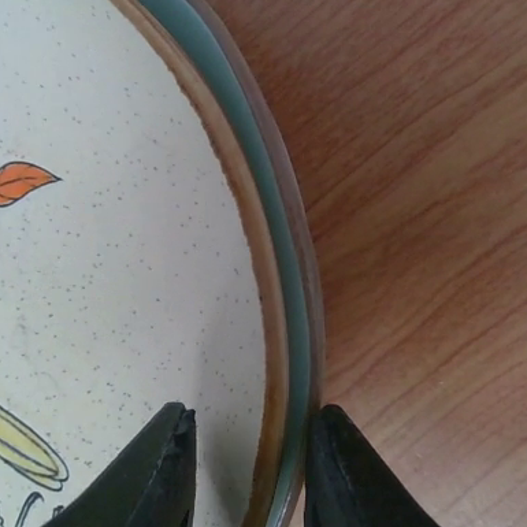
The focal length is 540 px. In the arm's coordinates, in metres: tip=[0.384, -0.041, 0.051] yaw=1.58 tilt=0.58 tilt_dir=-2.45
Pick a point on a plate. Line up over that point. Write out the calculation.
Plate: at (47, 270)
Spot straight below the gripper: (256, 426)
Gap right in the image ~ -0.054 m
Gap up in the image ~ 0.025 m
Image right, in the arm's axes = (cos(yaw), sin(yaw)) = (cos(1.58), sin(1.58)) = (-0.009, 1.000)
Image up, in the arm's axes = (-sin(yaw), cos(yaw)) = (-1.000, -0.009)
Move = gap right * image right + gap up * image up = -0.054 * (-0.009, 1.000) + 0.025 * (-1.000, -0.009) = (-0.025, -0.054) m
Goal = tip + move = (0.384, -0.041) + (-0.025, -0.054) = (0.359, -0.095) m
Length of the move = sqrt((-0.025)**2 + (-0.054)**2) = 0.060 m
Lined up already (within 0.02 m)? 0.060 >= 0.02, so no
